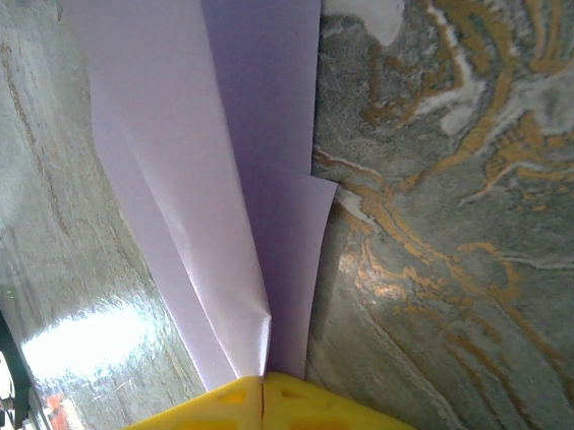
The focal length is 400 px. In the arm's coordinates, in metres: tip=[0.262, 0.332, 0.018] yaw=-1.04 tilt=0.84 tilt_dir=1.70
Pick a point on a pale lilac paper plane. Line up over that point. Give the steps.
Pale lilac paper plane: at (160, 122)
Going straight down, the gripper lands at: (273, 389)
Error right in the picture ≈ -0.039 m
Error up in the picture ≈ 0.067 m
Picture right, in the arm's axes = (cos(yaw), sin(yaw)) = (cos(-1.04), sin(-1.04)) = (0.506, -0.862)
Picture up, in the arm's axes = (-sin(yaw), cos(yaw)) = (0.862, 0.506)
Move = error right · picture right + error up · picture up = -0.039 · (0.506, -0.862) + 0.067 · (0.862, 0.506) = (0.038, 0.068) m
Goal = tip + move = (0.262, 0.332) + (0.038, 0.068) = (0.300, 0.400) m
Length of the move = √(0.038² + 0.068²) = 0.078 m
Lined up before moving (within 0.02 m)? 0.078 ≥ 0.02, so no
